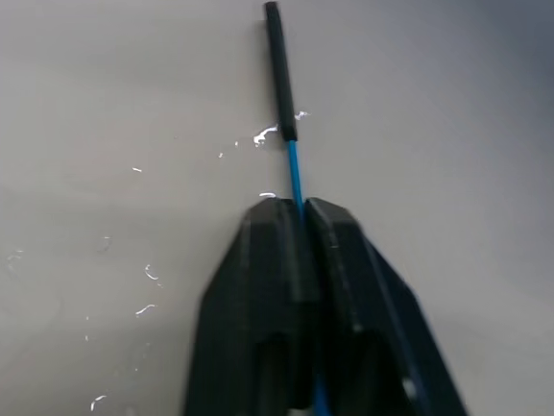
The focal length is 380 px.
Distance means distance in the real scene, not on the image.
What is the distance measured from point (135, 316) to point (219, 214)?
3.2 cm

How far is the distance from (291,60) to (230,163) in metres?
0.04

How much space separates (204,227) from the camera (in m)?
0.10

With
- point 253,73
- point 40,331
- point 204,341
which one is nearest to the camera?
point 204,341

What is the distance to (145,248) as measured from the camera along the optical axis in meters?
0.09

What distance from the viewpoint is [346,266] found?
65 millimetres

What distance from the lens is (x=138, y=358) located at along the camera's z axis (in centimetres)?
8.7

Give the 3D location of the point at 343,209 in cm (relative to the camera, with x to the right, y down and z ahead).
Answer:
(1.4, 0.0, 8.3)

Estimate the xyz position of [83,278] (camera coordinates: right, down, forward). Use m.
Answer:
(-0.047, 0.017, 0.090)

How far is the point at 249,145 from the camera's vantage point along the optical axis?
0.11 m

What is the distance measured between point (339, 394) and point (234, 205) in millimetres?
55

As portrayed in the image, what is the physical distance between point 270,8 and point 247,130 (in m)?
0.04

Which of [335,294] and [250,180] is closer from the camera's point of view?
[335,294]

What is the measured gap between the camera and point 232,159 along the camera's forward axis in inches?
4.17

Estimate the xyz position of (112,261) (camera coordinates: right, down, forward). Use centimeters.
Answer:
(-4.0, 1.3, 9.2)

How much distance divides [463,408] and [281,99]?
86mm

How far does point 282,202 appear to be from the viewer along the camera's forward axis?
0.08 meters

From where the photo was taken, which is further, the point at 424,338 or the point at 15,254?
the point at 15,254

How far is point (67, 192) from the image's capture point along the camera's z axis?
0.10 meters

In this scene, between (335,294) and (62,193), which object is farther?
(62,193)

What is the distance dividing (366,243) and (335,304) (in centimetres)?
1.5

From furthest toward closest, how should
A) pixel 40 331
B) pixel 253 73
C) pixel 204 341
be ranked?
pixel 253 73 > pixel 40 331 > pixel 204 341

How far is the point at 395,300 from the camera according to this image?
63 mm
